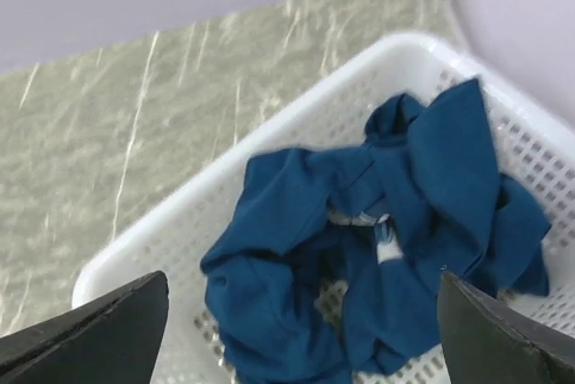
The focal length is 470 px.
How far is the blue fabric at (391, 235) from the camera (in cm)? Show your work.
Real size ≈ 23.6 cm
Edges: (219, 322), (509, 177)
Size in the image = √((509 - 219)² + (322 - 177)²) = 324 px
Depth = focal length · real size / size in the image = 470 · 23.6 / 324 = 34.2 cm
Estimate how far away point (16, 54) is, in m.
0.544
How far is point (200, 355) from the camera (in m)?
0.408
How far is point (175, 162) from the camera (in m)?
0.484
